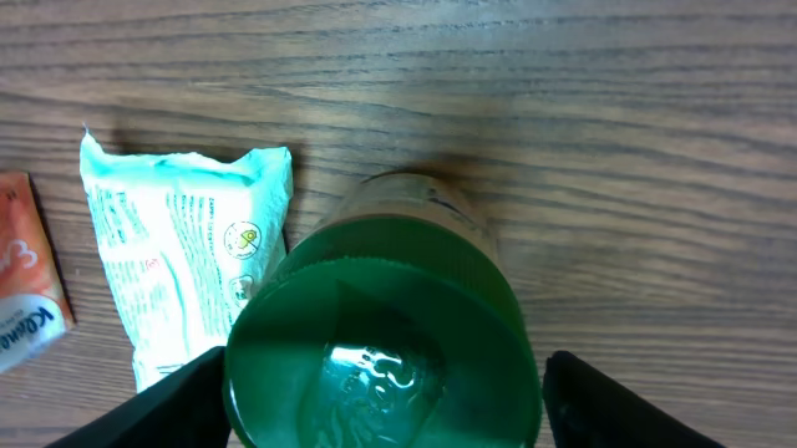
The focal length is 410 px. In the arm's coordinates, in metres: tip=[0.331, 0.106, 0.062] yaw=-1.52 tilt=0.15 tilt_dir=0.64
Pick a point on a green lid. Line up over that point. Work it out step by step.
Green lid: at (336, 340)
Where the gripper would land: (410, 258)
Gap right in the picture ≈ -0.010 m
Gap up in the picture ≈ 0.016 m (measured in the arm's xy plane; from this camera angle, the point appears below the landing spot)
Picture right, in the arm's axes = (cos(yaw), sin(yaw)) = (cos(-1.52), sin(-1.52)) = (0.051, -0.999)
Picture up, in the arm's axes = (-sin(yaw), cos(yaw)) = (0.999, 0.051)
Move = gap right × picture right + gap up × picture up = -0.010 × (0.051, -0.999) + 0.016 × (0.999, 0.051) = (0.015, 0.011) m
Goal = tip + move = (0.331, 0.106) + (0.015, 0.011) = (0.346, 0.117) m
Distance to move = √(0.015² + 0.011²) = 0.019 m
Lined up before the move (within 0.02 m)? 0.019 < 0.02, so yes
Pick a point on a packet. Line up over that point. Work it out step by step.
Packet: at (37, 319)
Where the gripper would land: (410, 258)
Gap right in the picture ≈ -0.161 m
Gap up in the picture ≈ -0.031 m
Picture right, in the arm's axes = (cos(yaw), sin(yaw)) = (cos(-1.52), sin(-1.52)) = (0.051, -0.999)
Picture up, in the arm's axes = (-sin(yaw), cos(yaw)) = (0.999, 0.051)
Move = gap right × picture right + gap up × picture up = -0.161 × (0.051, -0.999) + (-0.031) × (0.999, 0.051) = (-0.039, 0.159) m
Goal = tip + move = (0.331, 0.106) + (-0.039, 0.159) = (0.292, 0.265) m
Distance to move = √((-0.039)² + 0.159²) = 0.164 m
Lined up before the move (within 0.02 m)? 0.164 ≥ 0.02, so no
